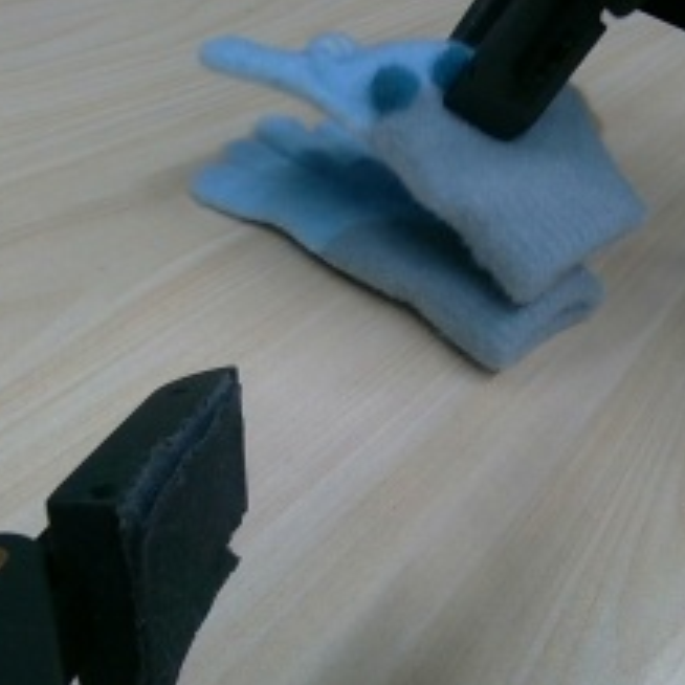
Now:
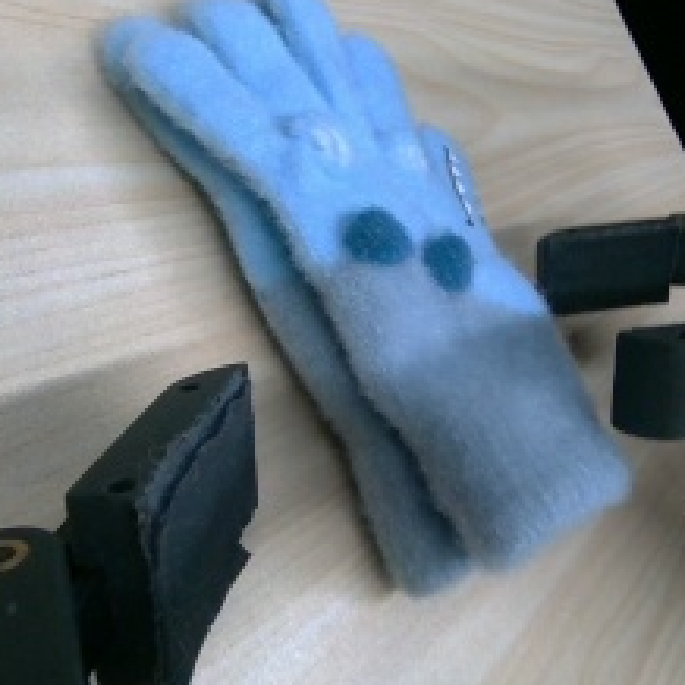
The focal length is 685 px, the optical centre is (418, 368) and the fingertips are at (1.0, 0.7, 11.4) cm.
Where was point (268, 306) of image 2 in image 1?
[335, 257]
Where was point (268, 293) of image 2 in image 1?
[332, 248]
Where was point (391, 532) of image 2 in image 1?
[460, 331]
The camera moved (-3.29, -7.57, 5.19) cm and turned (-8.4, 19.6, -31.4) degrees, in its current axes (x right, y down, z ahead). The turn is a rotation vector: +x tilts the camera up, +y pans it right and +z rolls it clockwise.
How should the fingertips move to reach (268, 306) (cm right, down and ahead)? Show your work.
Same point in image 1: (335, 257)
Lens distortion: small
With the camera's turn undone = (335, 257) rotated by (8.4, -19.6, 31.4) degrees = (193, 40)
Parallax in y = 40 − 306 = -266 px
Pixels from centre = 40 − 368 = -328 px
Depth = (focal length × move down − pixels from centre × move ahead) ÷ parallax = (685 × (-7.57) − (-328) × 5.19) ÷ (-266) = (-5185.45 − (-1702.32)) ÷ (-266) = -3483.13 ÷ (-266) = 13.1 cm
Right of the camera = (x − centre x) × depth ÷ focal length = (268 − 418) × 13.1 ÷ 685 = -2.9 cm
Down from the camera = (y − centre y) × depth ÷ focal length = (306 − 368) × 13.1 ÷ 685 = -1.2 cm
From the fingertips = (right, down, depth) − fingertips = (-2.9, -1.2, 13.1) − (1.0, 0.7, 11.4) = (-3.9, -1.9, 1.7) cm
Between the fingers? no
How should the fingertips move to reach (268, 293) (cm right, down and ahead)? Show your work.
Same point in image 1: (332, 248)
Lens distortion: small
With the camera's turn undone = (332, 248) rotated by (8.4, -19.6, 31.4) degrees = (196, 29)
Parallax in y = 29 − 293 = -264 px
Pixels from centre = 29 − 368 = -339 px
Depth = (focal length × move down − pixels from centre × move ahead) ÷ parallax = (685 × (-7.57) − (-339) × 5.19) ÷ (-264) = (-5185.45 − (-1759.41)) ÷ (-264) = -3426.04 ÷ (-264) = 13.0 cm
Right of the camera = (x − centre x) × depth ÷ focal length = (268 − 418) × 13.0 ÷ 685 = -2.8 cm
Down from the camera = (y − centre y) × depth ÷ focal length = (293 − 368) × 13.0 ÷ 685 = -1.4 cm
From the fingertips = (right, down, depth) − fingertips = (-2.8, -1.4, 13.0) − (1.0, 0.7, 11.4) = (-3.8, -2.1, 1.6) cm
Between the fingers? no
